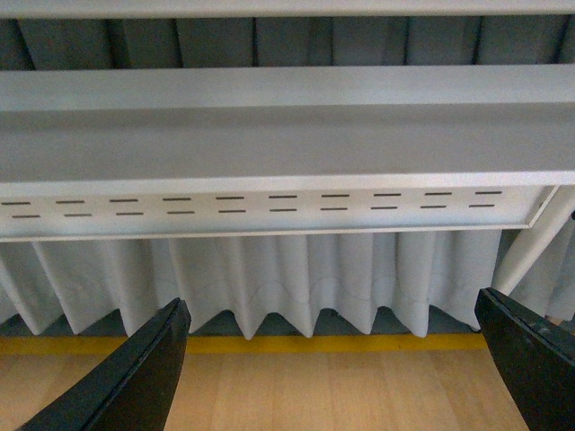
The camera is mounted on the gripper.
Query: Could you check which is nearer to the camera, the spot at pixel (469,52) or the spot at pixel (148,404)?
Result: the spot at pixel (148,404)
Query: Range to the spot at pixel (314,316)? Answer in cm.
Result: 75.7cm or so.
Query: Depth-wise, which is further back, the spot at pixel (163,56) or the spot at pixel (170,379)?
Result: The spot at pixel (163,56) is the more distant one.
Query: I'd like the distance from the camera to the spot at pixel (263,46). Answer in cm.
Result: The spot at pixel (263,46) sits about 55.1cm away.
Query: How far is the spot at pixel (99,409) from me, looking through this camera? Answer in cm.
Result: Roughly 6.2cm.
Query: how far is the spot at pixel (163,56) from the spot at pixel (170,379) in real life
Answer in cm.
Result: Around 58.7cm.
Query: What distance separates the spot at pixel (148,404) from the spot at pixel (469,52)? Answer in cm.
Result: Roughly 66.8cm.
